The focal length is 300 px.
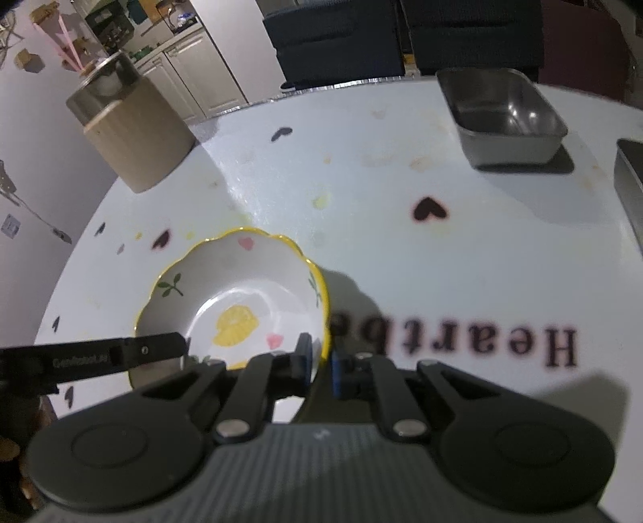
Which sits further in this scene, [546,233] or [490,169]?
[490,169]

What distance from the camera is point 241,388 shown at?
7.4 centimetres

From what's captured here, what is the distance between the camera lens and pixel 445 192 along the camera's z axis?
0.751 ft

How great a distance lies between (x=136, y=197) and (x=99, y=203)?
54.6cm

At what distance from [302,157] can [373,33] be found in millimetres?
533

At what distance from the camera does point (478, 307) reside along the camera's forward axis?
0.581 ft

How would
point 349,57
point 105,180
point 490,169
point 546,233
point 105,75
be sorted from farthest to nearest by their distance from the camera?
point 105,180, point 349,57, point 105,75, point 490,169, point 546,233

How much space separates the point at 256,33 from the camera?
140.0 cm

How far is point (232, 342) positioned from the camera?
0.639 feet

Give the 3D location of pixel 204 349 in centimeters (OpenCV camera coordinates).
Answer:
(-8.2, 5.2, 19.9)

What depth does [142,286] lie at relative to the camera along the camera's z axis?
0.300 metres

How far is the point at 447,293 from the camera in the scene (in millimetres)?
190

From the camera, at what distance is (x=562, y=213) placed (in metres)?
0.182

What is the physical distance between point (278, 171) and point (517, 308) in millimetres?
266

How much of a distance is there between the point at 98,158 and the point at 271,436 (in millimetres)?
1069

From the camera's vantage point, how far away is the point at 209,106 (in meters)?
2.047

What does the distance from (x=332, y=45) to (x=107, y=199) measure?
0.662 metres

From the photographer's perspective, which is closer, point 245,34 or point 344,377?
point 344,377

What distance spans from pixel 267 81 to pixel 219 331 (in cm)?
207.4

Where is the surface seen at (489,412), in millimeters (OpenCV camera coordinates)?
(40, 32, 58)

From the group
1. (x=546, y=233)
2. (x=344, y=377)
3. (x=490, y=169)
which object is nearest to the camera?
(x=344, y=377)

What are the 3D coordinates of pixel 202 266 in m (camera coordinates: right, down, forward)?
(-0.086, -0.008, 0.206)

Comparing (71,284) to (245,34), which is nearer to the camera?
(71,284)
